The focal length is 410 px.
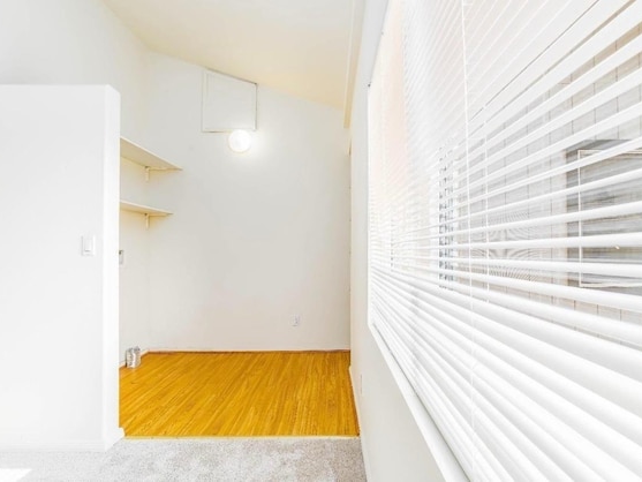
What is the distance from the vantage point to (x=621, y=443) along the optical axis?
12.3 inches

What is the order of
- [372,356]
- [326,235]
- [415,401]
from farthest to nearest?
[326,235], [372,356], [415,401]

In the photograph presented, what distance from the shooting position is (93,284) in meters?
2.41

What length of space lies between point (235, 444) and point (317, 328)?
2.30 metres

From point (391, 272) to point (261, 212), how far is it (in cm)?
343

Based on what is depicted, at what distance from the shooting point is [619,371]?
340mm

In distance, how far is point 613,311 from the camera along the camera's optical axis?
1.18 feet

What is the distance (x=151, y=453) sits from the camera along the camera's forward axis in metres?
2.30

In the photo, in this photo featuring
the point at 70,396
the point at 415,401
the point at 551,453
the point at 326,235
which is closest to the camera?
the point at 551,453

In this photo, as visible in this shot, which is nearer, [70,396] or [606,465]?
[606,465]

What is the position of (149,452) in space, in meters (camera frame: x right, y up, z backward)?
(-0.97, -1.19, -2.32)

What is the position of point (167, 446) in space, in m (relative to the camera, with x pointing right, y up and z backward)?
(-0.89, -1.19, -2.37)

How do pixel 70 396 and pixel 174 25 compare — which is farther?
pixel 174 25

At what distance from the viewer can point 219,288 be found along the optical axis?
4.71 m

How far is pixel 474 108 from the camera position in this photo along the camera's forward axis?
63 cm

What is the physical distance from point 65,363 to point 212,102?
3.30 meters

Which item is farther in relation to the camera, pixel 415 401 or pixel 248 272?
pixel 248 272

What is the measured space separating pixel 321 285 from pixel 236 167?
1663mm

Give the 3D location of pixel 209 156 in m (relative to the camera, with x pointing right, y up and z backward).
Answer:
(-1.29, 0.98, -4.74)

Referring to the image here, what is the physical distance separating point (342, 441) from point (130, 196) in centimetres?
329

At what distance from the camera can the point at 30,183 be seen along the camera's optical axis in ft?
7.90

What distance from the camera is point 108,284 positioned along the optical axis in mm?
2460

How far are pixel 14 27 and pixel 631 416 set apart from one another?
3.83m
